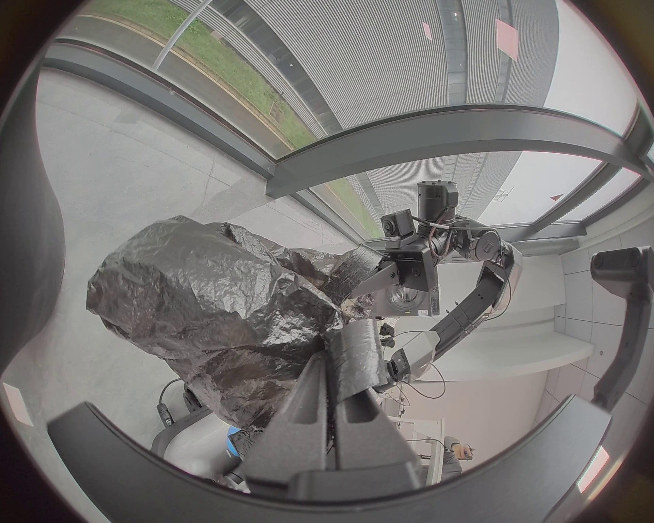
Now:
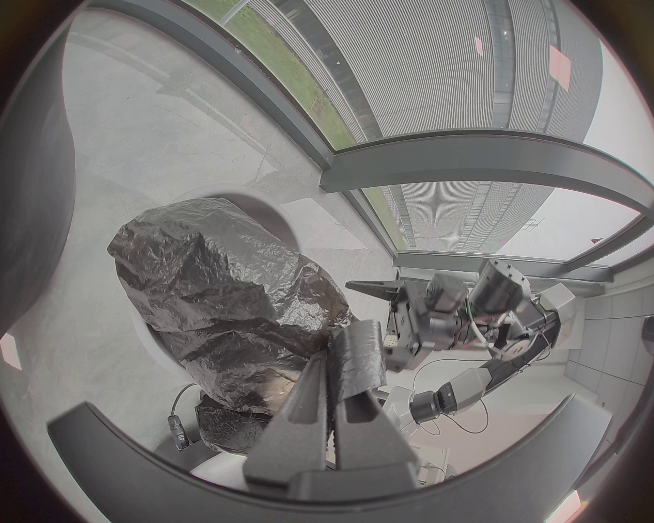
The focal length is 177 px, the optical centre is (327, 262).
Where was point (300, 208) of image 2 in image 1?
[250, 219]
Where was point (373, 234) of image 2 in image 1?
[333, 229]
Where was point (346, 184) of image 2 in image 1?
[293, 187]
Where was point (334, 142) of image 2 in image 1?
[274, 152]
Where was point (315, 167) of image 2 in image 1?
[259, 178]
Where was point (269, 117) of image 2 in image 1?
[209, 144]
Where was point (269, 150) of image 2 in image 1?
[212, 173]
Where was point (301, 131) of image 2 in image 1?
[239, 150]
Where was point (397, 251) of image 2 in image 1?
[364, 240]
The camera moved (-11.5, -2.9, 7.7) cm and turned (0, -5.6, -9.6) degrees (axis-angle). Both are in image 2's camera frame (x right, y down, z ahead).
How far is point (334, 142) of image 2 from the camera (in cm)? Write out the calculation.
In image 1: (274, 152)
Lens distortion: too large to triangulate
Depth by eye ≈ 62.6 cm
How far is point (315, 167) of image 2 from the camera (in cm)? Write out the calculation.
In image 1: (259, 178)
Lens distortion: too large to triangulate
Depth by eye ≈ 65.2 cm
